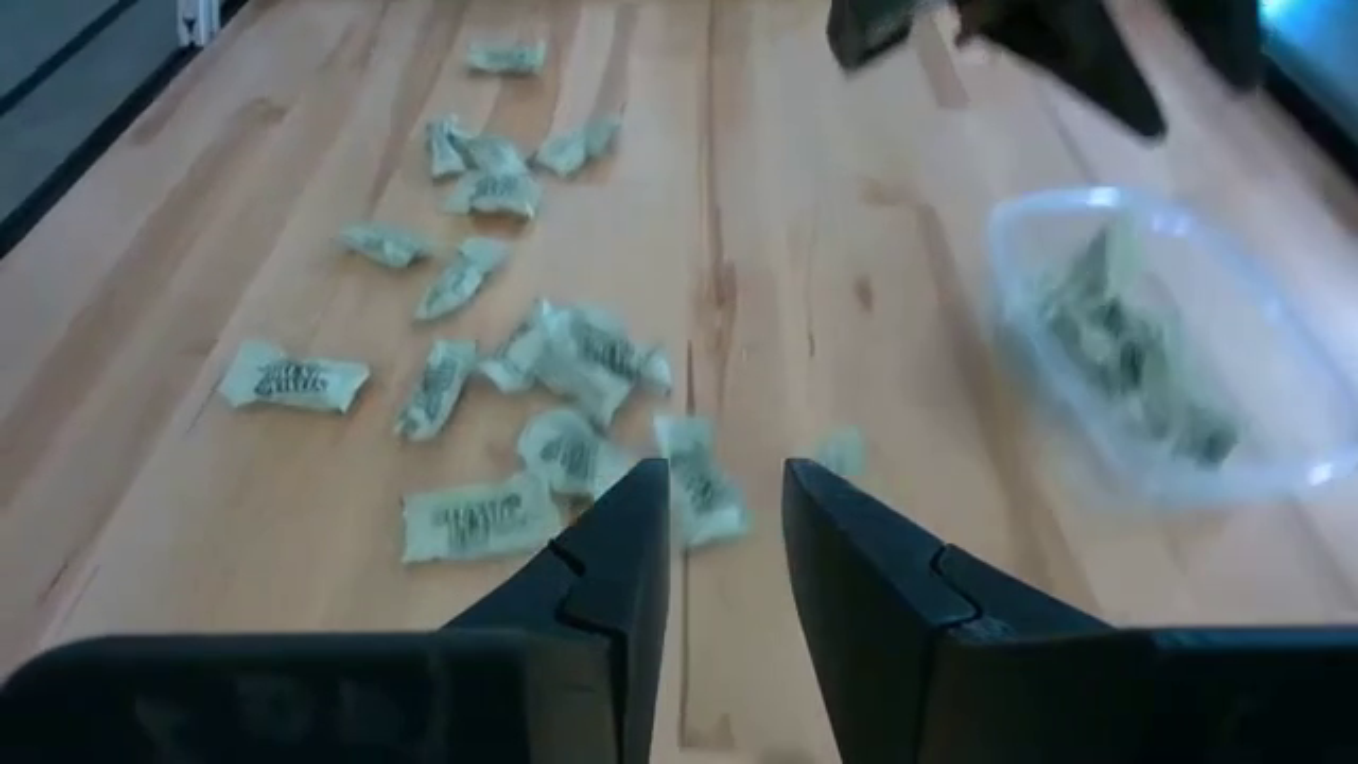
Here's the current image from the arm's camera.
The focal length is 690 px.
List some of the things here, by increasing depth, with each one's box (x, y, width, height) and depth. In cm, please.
green wrapped candy: [403, 473, 161, 92]; 25.3 cm
green wrapped candy: [654, 414, 95, 134]; 25.3 cm
green wrapped candy: [518, 407, 116, 92]; 27.3 cm
green wrapped candy: [395, 340, 82, 101]; 28.2 cm
green wrapped candy: [535, 310, 99, 119]; 29.1 cm
green wrapped candy: [477, 299, 79, 94]; 29.4 cm
green wrapped candy: [219, 340, 150, 74]; 29.5 cm
clear plastic container: [989, 187, 369, 318]; 30.0 cm
green wrapped candy: [547, 306, 126, 89]; 30.1 cm
green wrapped candy: [416, 238, 93, 82]; 33.0 cm
green wrapped candy: [340, 223, 97, 47]; 34.5 cm
green wrapped candy: [443, 170, 100, 51]; 37.5 cm
green wrapped candy: [460, 134, 68, 42]; 39.8 cm
green wrapped candy: [533, 115, 89, 63]; 40.2 cm
green wrapped candy: [426, 115, 47, 65]; 40.9 cm
green wrapped candy: [467, 40, 80, 36]; 47.8 cm

